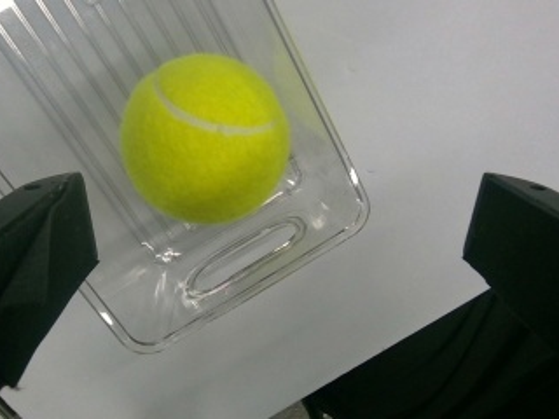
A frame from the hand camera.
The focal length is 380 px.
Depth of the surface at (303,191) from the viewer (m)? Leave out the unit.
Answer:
0.21
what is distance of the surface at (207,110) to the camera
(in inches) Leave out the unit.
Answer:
5
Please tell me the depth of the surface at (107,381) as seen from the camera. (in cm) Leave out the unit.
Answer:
21
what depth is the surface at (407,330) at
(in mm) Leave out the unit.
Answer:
249
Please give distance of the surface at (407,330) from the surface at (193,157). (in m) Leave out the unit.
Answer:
0.19
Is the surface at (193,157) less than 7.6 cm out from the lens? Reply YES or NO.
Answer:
NO.
